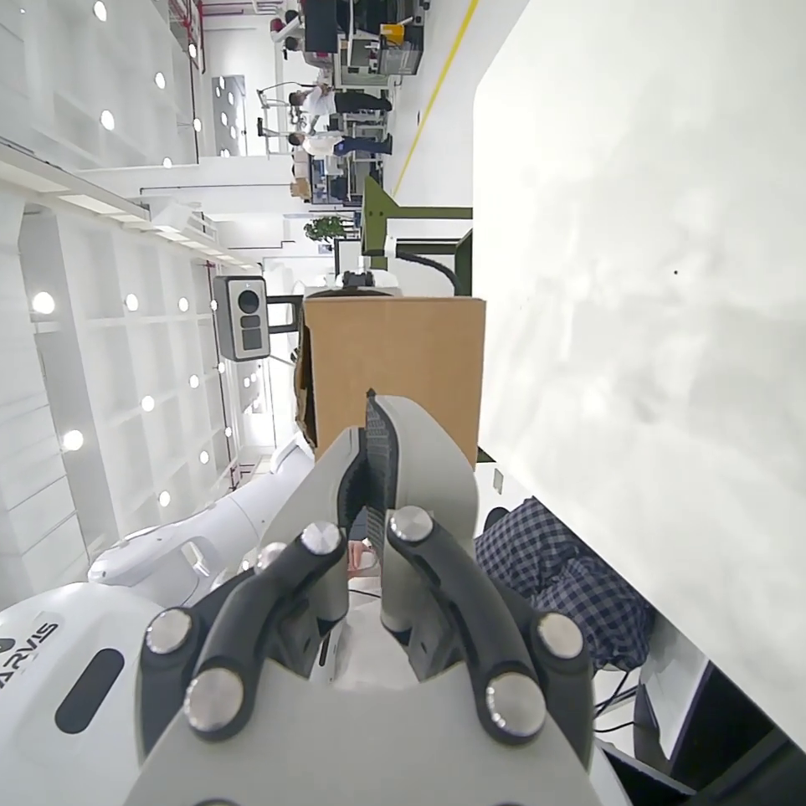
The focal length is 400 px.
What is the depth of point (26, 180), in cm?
375.2
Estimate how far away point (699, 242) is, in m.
0.254
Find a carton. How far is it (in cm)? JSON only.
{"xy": [394, 367], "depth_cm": 18.1}
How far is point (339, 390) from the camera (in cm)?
18.6
